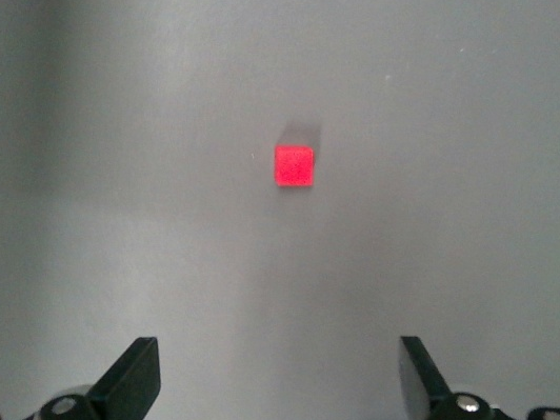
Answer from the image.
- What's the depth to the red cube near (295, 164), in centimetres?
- 41.3 cm
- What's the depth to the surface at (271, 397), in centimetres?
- 51.3 cm
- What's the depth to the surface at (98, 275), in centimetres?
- 44.8 cm
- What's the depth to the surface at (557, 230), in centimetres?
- 49.0 cm
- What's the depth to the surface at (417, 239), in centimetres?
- 47.7 cm
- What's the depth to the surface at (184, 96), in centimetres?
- 41.0 cm
